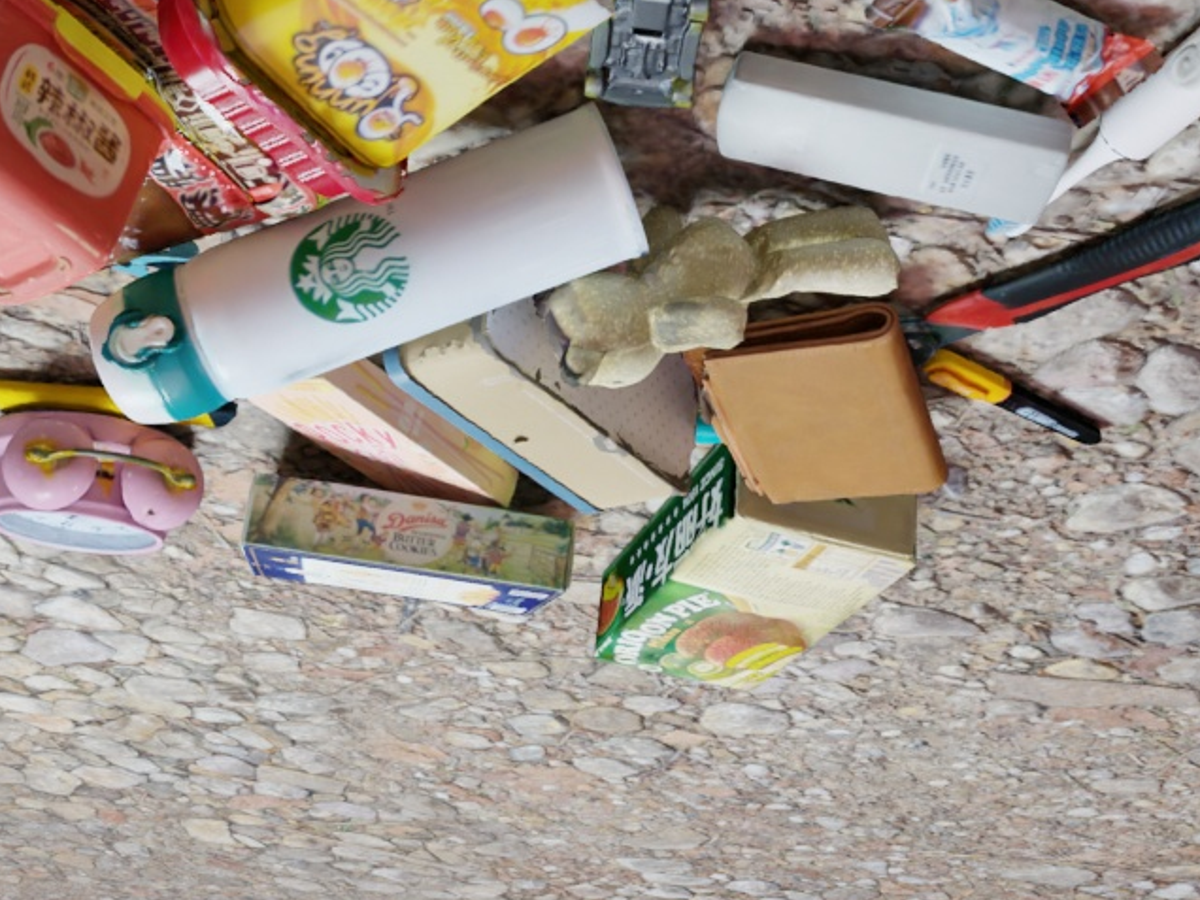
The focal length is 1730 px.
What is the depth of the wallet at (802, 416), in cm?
85.2
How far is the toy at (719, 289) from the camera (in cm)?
74.1
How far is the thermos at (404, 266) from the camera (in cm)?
70.6
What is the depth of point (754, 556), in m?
1.001
